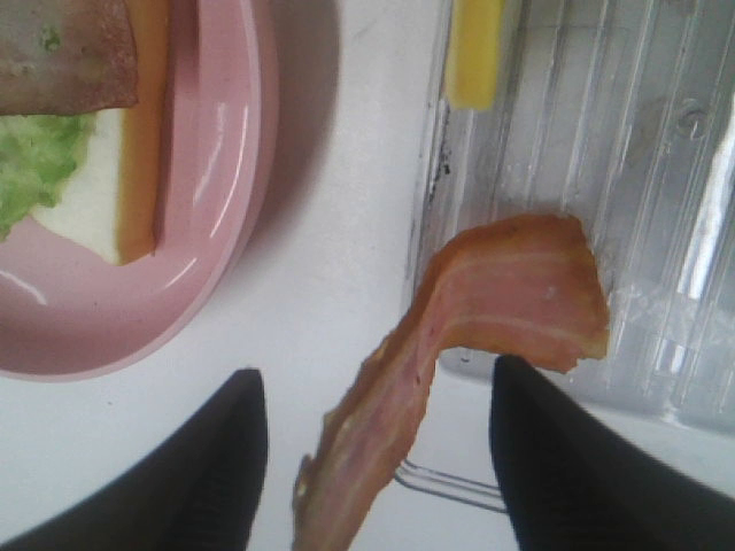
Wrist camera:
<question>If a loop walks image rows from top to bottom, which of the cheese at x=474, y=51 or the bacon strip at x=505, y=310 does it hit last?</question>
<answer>The bacon strip.</answer>
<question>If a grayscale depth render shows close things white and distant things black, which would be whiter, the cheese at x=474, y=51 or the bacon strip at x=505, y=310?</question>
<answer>The cheese.</answer>
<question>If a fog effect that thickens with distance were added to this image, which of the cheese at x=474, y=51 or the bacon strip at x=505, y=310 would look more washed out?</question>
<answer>The bacon strip.</answer>
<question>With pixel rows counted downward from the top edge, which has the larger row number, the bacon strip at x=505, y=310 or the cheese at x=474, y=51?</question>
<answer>The bacon strip.</answer>
